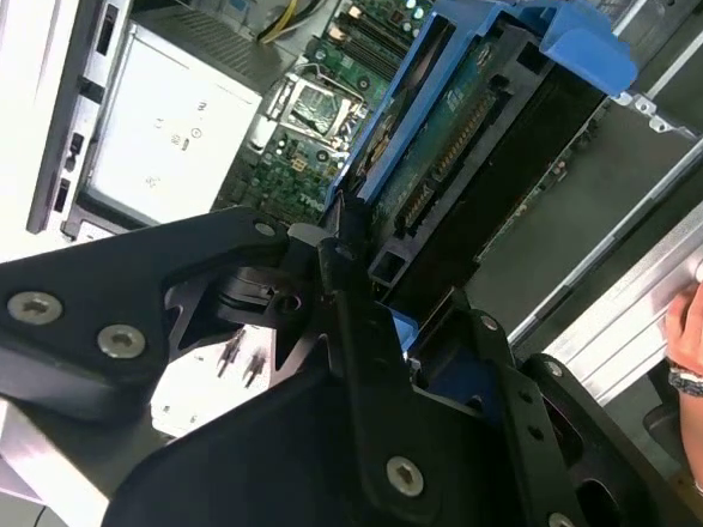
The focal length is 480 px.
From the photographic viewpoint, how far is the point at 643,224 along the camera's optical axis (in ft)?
0.962

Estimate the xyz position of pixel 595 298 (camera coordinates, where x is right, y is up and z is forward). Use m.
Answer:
(0.168, -0.024, 0.322)

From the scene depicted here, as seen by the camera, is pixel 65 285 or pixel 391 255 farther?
pixel 391 255

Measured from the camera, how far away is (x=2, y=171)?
0.295 meters

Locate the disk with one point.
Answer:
(456, 117)

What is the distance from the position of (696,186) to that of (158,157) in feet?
1.083

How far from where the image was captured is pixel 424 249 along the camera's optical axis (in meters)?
0.124

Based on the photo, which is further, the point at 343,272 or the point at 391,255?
the point at 391,255

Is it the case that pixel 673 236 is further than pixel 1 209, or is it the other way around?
pixel 673 236

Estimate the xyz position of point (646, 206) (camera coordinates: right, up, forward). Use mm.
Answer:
(185, 36, 293)

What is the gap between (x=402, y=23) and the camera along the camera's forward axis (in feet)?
1.237

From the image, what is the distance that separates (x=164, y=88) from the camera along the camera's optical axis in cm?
28.0

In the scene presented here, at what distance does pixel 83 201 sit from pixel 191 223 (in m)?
0.261

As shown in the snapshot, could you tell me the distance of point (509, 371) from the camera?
3.89 inches

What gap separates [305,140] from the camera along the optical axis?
435 millimetres

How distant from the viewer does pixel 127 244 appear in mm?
85

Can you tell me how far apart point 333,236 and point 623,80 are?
0.074 metres
